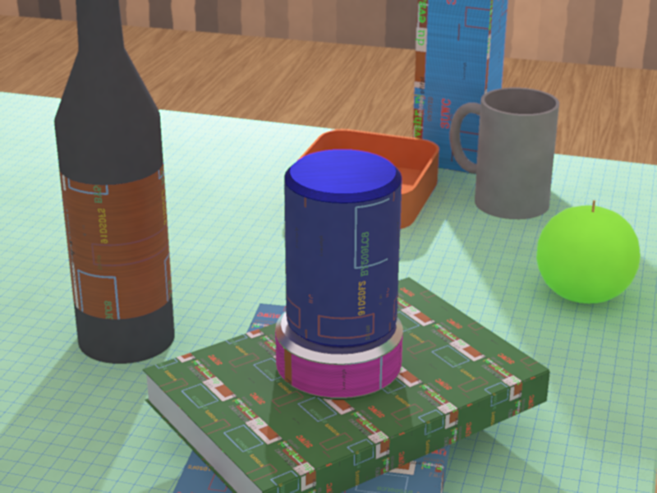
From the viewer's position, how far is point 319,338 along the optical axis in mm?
777

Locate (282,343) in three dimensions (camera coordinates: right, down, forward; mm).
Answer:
(-30, 63, 793)

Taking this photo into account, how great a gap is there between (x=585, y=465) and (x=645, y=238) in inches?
13.84

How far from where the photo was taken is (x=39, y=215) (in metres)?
1.15

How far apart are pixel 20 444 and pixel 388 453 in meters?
0.26

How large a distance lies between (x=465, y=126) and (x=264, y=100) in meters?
1.95

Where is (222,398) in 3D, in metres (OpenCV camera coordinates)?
(-0.069, 0.099, 0.792)

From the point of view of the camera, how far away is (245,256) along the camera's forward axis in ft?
3.54

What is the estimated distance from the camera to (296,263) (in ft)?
2.50

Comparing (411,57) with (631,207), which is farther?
(411,57)

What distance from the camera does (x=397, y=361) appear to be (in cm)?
80.1

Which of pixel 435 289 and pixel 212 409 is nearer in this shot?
pixel 212 409

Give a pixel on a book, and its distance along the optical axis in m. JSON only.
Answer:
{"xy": [348, 435], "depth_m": 0.757}

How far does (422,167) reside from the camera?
1.24m

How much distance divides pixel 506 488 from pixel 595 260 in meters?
0.24

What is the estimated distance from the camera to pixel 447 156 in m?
1.24

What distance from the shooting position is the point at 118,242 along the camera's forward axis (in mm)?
879

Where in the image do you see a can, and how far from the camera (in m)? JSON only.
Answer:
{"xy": [342, 247], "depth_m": 0.743}

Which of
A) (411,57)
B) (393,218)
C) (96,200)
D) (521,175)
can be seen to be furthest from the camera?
(411,57)
